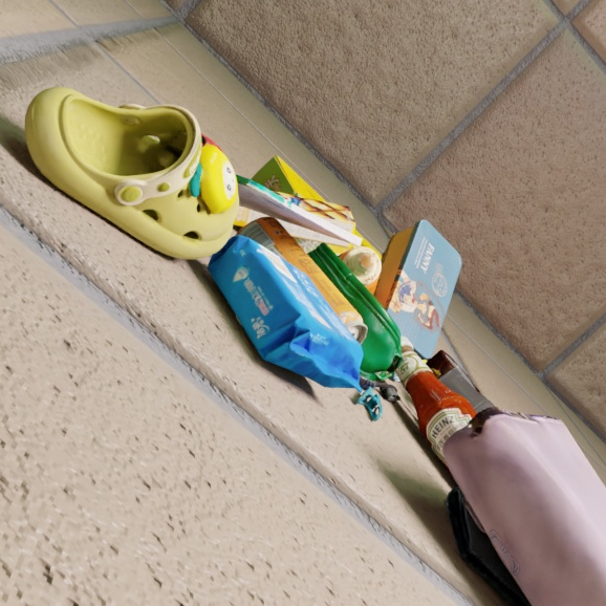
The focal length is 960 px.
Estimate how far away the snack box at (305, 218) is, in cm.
106.5
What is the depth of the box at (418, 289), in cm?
116.2
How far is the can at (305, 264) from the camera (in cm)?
87.7
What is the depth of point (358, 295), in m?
0.92
